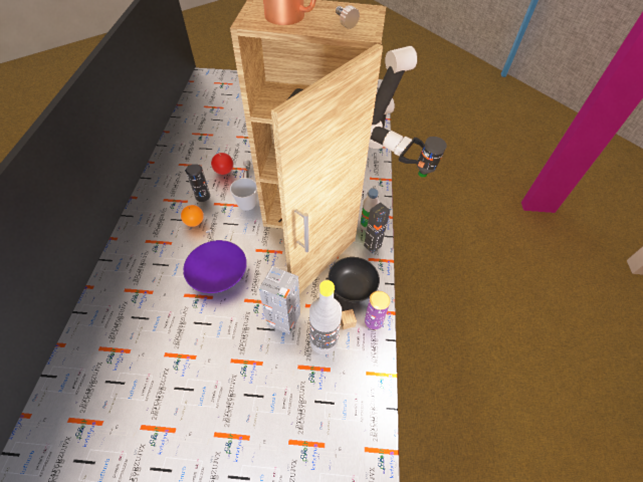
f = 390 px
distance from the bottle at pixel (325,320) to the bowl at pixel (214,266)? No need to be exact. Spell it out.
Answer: Forty-seven centimetres
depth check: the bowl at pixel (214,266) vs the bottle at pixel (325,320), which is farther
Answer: The bowl
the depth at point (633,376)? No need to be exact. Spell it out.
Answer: One hundred seventy-eight centimetres
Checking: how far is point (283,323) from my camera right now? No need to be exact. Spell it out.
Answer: One hundred four centimetres
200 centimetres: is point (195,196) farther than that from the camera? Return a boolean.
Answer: False
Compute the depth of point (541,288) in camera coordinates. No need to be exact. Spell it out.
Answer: Two hundred four centimetres
